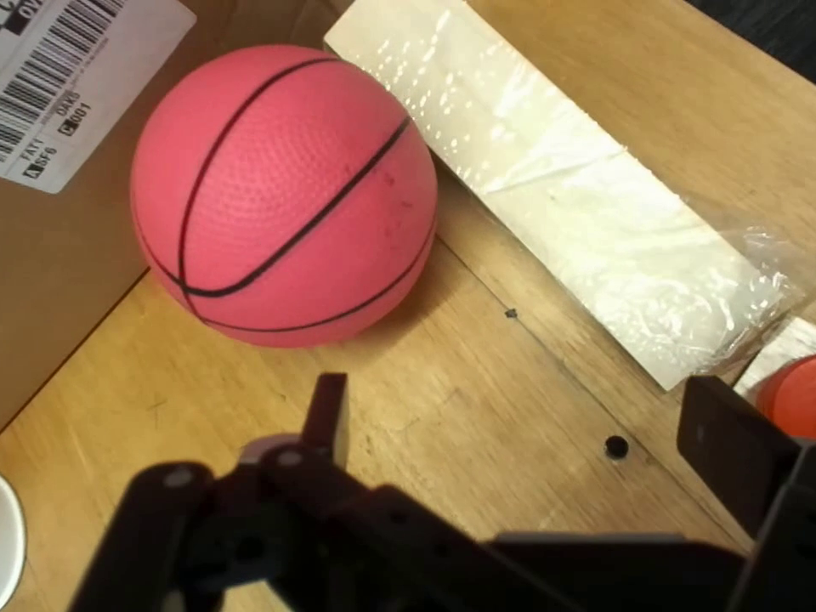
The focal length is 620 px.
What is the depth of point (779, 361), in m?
0.217
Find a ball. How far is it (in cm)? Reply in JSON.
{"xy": [287, 196], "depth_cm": 19.2}
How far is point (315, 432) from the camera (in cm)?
12.8
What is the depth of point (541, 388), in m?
0.263
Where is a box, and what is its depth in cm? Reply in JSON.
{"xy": [31, 254], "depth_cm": 29.9}
